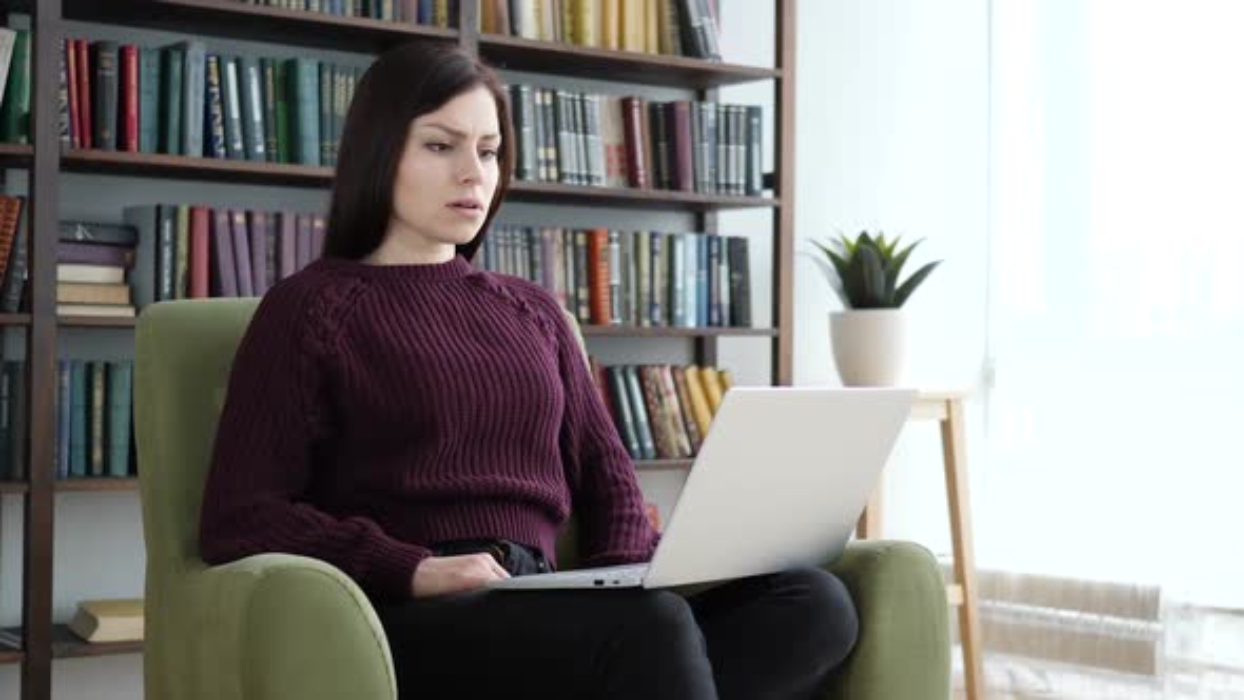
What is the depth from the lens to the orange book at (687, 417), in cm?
375.4
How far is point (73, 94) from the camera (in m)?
3.04
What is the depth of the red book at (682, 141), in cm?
372.1
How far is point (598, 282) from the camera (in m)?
3.63
